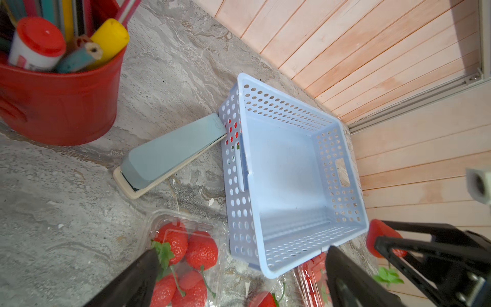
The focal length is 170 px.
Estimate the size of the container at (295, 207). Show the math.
Actual span ≈ 25.0 cm
Opposite edges: (286, 94), (301, 263)
Span in pixels = √((301 − 286)² + (263 − 94)²) = 170 px
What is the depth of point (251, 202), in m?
0.200
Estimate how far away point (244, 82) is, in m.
0.254
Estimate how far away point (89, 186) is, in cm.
18.0
